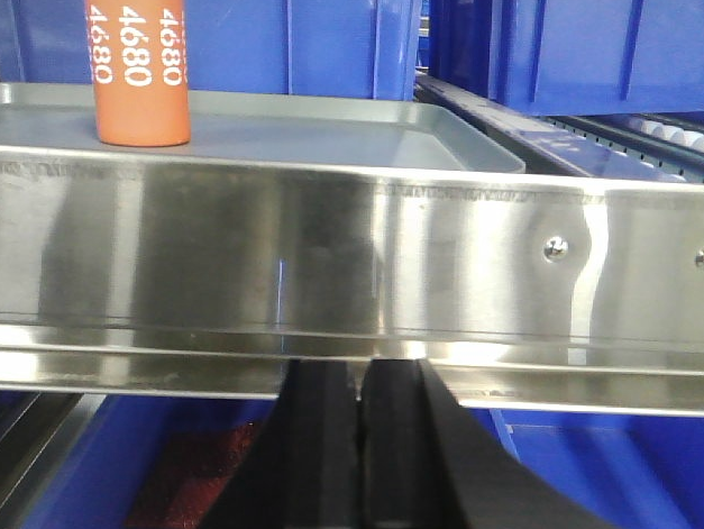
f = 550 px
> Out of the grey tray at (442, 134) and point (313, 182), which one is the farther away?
the grey tray at (442, 134)
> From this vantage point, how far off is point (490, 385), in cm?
~23.7 cm
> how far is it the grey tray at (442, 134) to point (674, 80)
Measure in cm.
~38.4 cm
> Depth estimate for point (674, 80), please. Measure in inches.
~24.1 in
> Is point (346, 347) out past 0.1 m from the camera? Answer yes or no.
yes
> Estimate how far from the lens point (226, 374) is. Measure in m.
~0.232 m
